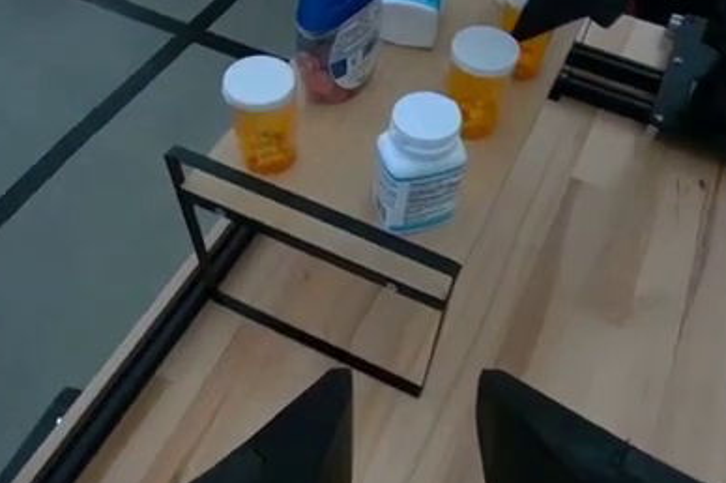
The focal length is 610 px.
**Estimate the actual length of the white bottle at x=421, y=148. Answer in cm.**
8.6

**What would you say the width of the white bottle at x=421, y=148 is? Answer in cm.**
4.9

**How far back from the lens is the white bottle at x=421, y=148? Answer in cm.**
33.6

